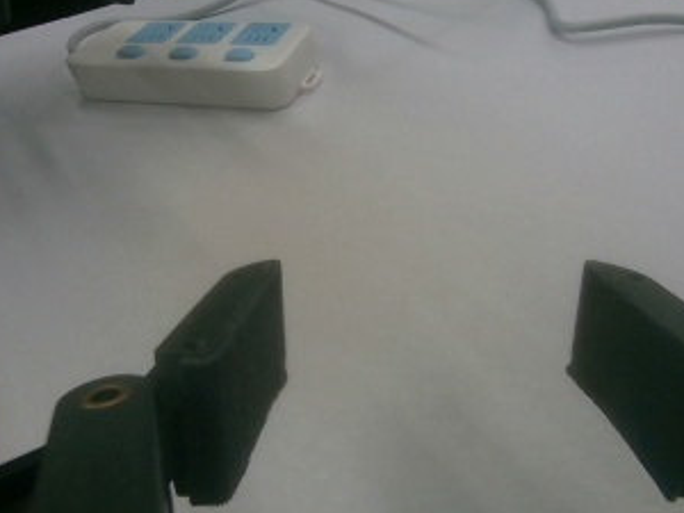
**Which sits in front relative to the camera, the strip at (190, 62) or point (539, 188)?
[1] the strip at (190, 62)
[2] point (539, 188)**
2

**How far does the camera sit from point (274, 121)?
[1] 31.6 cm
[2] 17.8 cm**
1

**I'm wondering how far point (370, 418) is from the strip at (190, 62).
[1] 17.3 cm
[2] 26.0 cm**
2

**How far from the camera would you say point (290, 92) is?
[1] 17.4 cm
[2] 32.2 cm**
2

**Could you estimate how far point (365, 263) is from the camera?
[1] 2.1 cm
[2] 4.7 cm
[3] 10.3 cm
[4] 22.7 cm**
4

